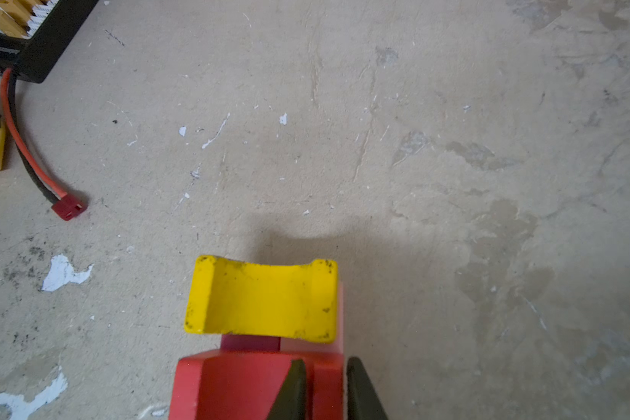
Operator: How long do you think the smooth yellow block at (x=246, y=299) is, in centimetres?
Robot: 5.8
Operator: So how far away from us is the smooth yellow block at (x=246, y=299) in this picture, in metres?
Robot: 0.107
